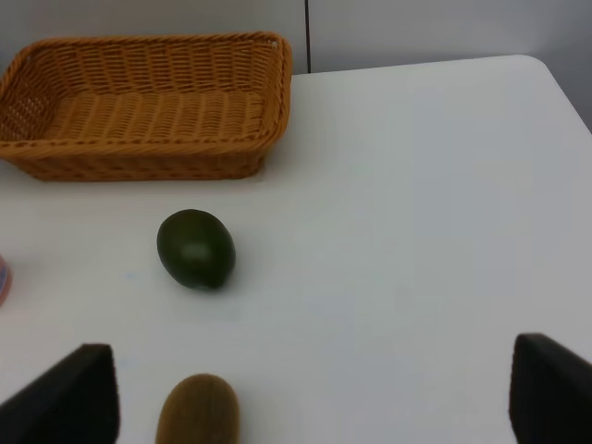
Prompt: Which side edge, left or right, would the brown kiwi leave the frame through if it took the shortest horizontal path out?
Response: left

Prompt: If y grows downward from the top of the photo, does the brown kiwi have a bigger y than the green fruit @ (194, 242)?
Response: yes

Prompt: In top-left-origin pixel coordinates, would checking whether the y of the green fruit @ (194, 242) exceeds the y of the brown kiwi return true?
Response: no

